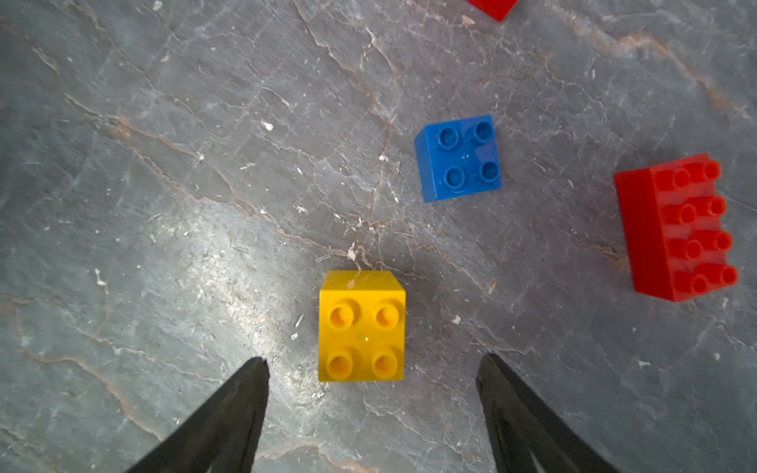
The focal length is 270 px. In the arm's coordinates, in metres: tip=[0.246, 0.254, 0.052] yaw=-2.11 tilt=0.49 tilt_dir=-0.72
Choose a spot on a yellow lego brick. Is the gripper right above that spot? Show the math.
Yellow lego brick: pixel (361, 314)
Going straight down, the gripper lands at: (374, 377)
Offset right in the picture ≈ -0.005 m
Offset up in the picture ≈ 0.022 m
Picture right, in the arm's axes = (cos(yaw), sin(yaw)) = (cos(-2.11), sin(-2.11)) = (-0.513, -0.858)
Picture up, in the arm's axes = (-sin(yaw), cos(yaw)) = (0.858, -0.513)
Move = offset right * picture right + offset up * picture up = -0.005 * (-0.513, -0.858) + 0.022 * (0.858, -0.513) = (0.021, -0.007) m
New position = tip + move = (0.246, 0.254) + (0.021, -0.007) = (0.267, 0.247) m
Length of the move = sqrt(0.021^2 + (-0.007)^2) = 0.022 m
Lined up (within 0.02 m)? 0.022 >= 0.02, so no
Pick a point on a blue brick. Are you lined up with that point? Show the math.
Blue brick: pixel (455, 146)
Going straight down, the gripper lands at: (374, 377)
Offset right in the picture ≈ 0.037 m
Offset up in the picture ≈ 0.085 m
Picture right, in the arm's axes = (cos(yaw), sin(yaw)) = (cos(-2.11), sin(-2.11)) = (-0.513, -0.858)
Picture up, in the arm's axes = (-sin(yaw), cos(yaw)) = (0.858, -0.513)
Move = offset right * picture right + offset up * picture up = 0.037 * (-0.513, -0.858) + 0.085 * (0.858, -0.513) = (0.054, -0.075) m
New position = tip + move = (0.246, 0.254) + (0.054, -0.075) = (0.300, 0.179) m
Length of the move = sqrt(0.054^2 + (-0.075)^2) = 0.092 m
Lined up (within 0.02 m)? 0.092 >= 0.02, so no
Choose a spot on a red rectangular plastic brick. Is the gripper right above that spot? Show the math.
Red rectangular plastic brick: pixel (671, 205)
Going straight down, the gripper lands at: (374, 377)
Offset right in the picture ≈ 0.146 m
Offset up in the picture ≈ 0.062 m
Picture right, in the arm's axes = (cos(yaw), sin(yaw)) = (cos(-2.11), sin(-2.11)) = (-0.513, -0.858)
Picture up, in the arm's axes = (-sin(yaw), cos(yaw)) = (0.858, -0.513)
Move = offset right * picture right + offset up * picture up = 0.146 * (-0.513, -0.858) + 0.062 * (0.858, -0.513) = (-0.022, -0.157) m
New position = tip + move = (0.246, 0.254) + (-0.022, -0.157) = (0.224, 0.097) m
Length of the move = sqrt((-0.022)^2 + (-0.157)^2) = 0.159 m
Lined up (within 0.02 m)? 0.159 >= 0.02, so no
